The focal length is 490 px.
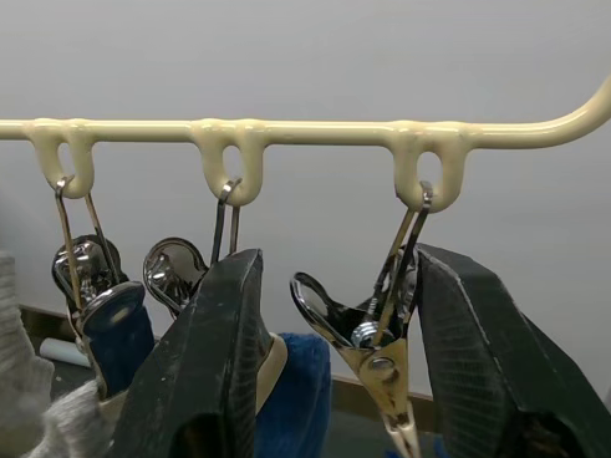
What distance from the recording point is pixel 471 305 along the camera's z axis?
0.076 meters

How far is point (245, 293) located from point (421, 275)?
0.039 meters

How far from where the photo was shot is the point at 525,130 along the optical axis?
11.8cm

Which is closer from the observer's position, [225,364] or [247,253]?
[225,364]

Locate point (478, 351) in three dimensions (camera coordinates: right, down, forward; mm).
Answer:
(25, 18, 71)

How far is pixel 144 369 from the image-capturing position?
0.069 metres

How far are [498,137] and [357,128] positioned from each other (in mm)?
32

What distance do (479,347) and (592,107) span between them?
72 mm

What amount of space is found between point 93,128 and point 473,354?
0.362ft

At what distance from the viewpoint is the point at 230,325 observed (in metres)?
0.073

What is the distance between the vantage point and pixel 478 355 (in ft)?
0.234

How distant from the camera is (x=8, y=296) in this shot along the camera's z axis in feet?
0.533

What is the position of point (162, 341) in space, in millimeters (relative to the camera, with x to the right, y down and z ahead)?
(-21, 17, 72)

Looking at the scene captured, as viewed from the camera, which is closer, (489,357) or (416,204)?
(489,357)

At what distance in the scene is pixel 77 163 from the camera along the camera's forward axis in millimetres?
135

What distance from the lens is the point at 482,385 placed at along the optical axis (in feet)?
0.229

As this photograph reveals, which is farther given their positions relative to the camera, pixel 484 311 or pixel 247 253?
pixel 247 253

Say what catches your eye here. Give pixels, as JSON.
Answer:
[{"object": "end clip", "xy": [376, 345]}]
